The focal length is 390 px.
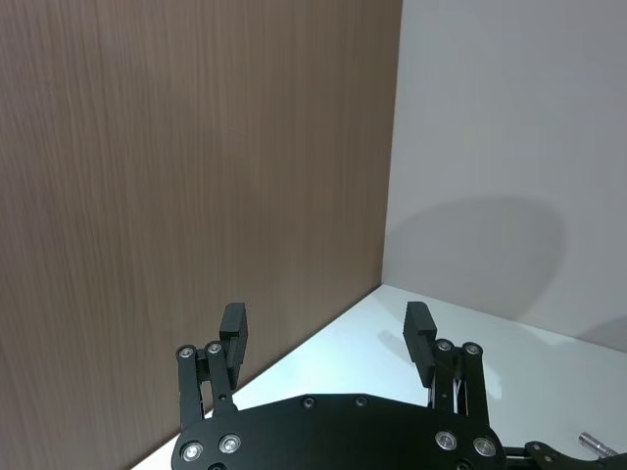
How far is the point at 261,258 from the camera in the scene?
1.708 feet

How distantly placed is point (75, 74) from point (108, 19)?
5.4 centimetres

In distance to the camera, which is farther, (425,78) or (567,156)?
(425,78)

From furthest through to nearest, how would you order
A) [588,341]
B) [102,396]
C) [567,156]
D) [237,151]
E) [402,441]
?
[588,341] > [567,156] > [237,151] > [102,396] > [402,441]

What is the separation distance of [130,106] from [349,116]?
14.39 inches

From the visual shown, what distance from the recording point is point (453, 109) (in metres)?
0.674

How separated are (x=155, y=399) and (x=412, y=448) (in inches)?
15.12

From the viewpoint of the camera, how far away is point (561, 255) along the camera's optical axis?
2.094 feet

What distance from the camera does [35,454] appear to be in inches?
13.06

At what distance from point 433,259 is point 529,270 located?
0.172m

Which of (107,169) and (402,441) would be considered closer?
(402,441)

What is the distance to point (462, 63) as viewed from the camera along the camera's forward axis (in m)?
0.645

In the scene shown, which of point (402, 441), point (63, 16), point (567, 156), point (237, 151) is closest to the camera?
point (402, 441)

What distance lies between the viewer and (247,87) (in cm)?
43.6

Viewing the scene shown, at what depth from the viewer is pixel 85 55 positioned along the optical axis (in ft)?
0.978

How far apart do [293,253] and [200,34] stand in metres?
0.312

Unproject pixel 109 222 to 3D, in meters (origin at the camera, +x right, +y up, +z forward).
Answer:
(-0.182, 0.012, 0.342)

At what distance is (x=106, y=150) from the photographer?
12.85 inches

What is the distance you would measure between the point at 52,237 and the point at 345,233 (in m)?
0.468

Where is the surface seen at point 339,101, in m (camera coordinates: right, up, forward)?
(0.041, 0.206, 0.586)

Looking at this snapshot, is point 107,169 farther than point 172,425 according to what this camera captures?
No

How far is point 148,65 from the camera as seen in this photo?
339 mm

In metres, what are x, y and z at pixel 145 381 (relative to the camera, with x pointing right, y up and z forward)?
(-0.179, -0.155, 0.410)
